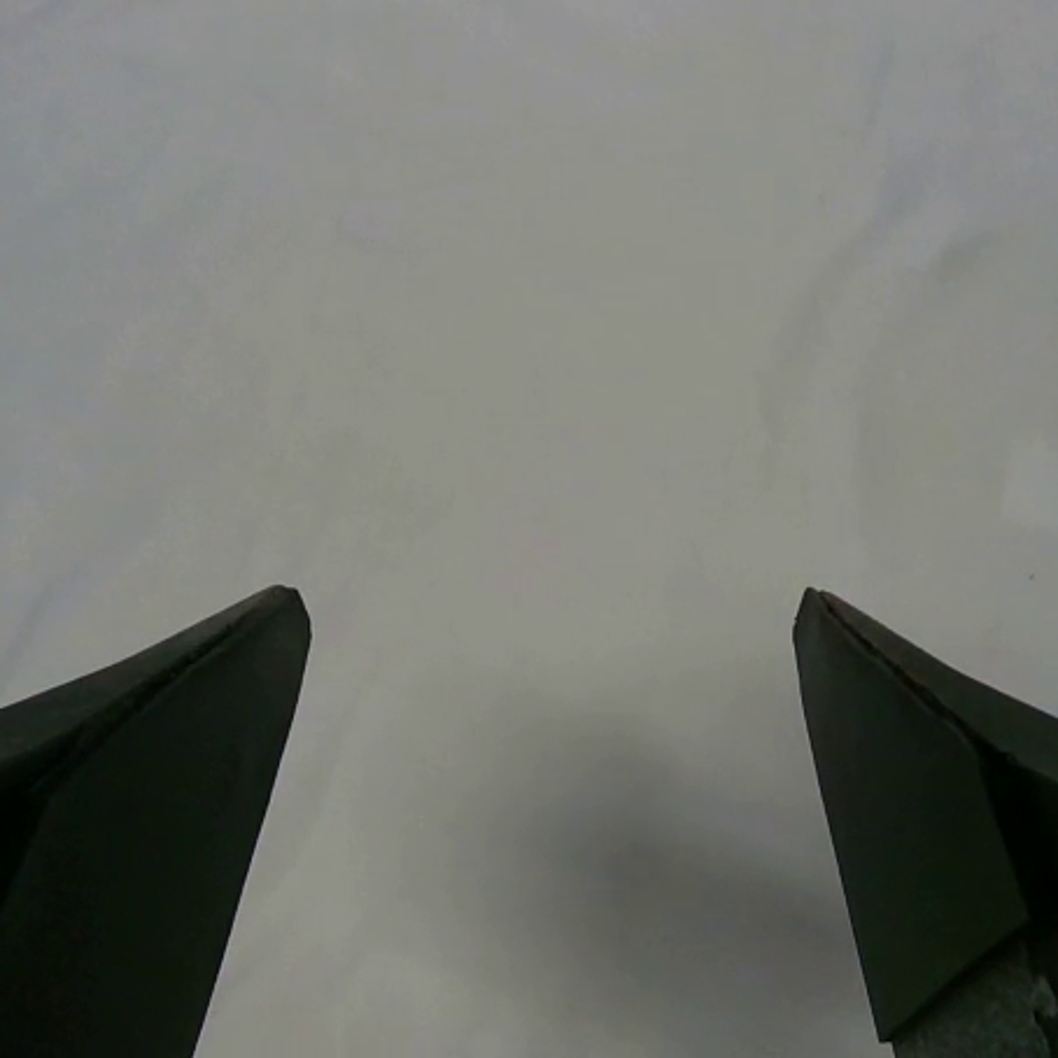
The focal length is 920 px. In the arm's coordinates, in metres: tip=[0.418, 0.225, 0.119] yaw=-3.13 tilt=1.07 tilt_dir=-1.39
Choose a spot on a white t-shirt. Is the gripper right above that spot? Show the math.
White t-shirt: at (553, 301)
Going straight down, the gripper lands at: (671, 631)
Offset right in the picture ≈ -0.033 m
Offset up in the picture ≈ 0.094 m
Picture right, in the arm's axes = (cos(yaw), sin(yaw)) = (cos(-3.13), sin(-3.13)) = (-1.000, -0.012)
Picture up, in the arm's axes = (-sin(yaw), cos(yaw)) = (0.012, -1.000)
Move = offset right × picture right + offset up × picture up = -0.033 × (-1.000, -0.012) + 0.094 × (0.012, -1.000) = (0.034, -0.094) m
New position = tip + move = (0.418, 0.225) + (0.034, -0.094) = (0.452, 0.131) m
Distance to move = √(0.034² + (-0.094)²) = 0.100 m
Lined up (within 0.02 m)? 0.100 ≥ 0.02, so no
